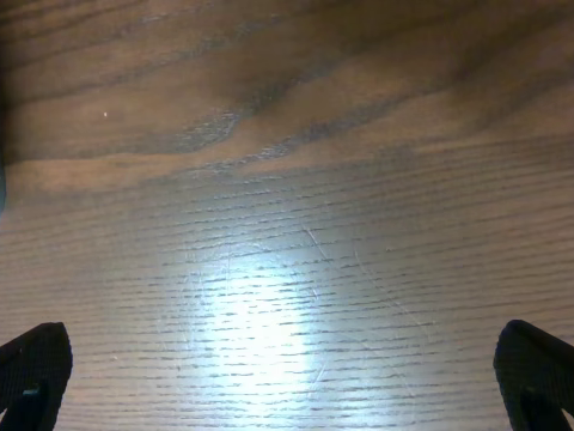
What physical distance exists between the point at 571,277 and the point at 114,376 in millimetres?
231

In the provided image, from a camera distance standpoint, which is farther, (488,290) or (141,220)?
(141,220)

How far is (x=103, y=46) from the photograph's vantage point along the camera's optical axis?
17.1 centimetres

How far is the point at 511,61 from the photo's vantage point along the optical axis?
146mm

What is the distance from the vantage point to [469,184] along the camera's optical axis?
159 mm

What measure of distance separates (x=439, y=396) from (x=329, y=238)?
9.4cm

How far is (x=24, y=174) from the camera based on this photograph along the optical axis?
0.194 metres

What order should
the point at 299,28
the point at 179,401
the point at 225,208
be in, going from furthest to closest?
the point at 179,401
the point at 225,208
the point at 299,28

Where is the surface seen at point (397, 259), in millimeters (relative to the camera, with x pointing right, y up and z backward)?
(49, -19, -172)

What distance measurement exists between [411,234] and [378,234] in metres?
0.014

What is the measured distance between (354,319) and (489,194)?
0.081 m

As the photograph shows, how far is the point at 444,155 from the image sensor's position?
15.8 centimetres

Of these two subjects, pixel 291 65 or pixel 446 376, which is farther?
pixel 446 376

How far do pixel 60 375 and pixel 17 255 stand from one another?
0.149 m

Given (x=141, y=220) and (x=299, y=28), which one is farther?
(x=141, y=220)

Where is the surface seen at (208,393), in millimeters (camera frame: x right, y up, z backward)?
(-42, -95, -207)

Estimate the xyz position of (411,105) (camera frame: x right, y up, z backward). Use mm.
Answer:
(50, 44, -155)

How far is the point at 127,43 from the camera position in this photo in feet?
0.554

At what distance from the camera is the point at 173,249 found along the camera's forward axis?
19.0 cm

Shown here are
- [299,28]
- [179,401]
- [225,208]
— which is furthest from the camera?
[179,401]

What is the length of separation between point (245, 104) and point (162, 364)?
0.143m

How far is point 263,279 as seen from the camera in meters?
0.185

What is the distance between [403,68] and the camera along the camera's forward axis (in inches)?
6.01
